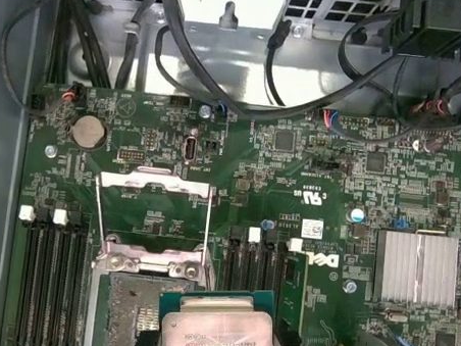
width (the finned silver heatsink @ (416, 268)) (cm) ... 5
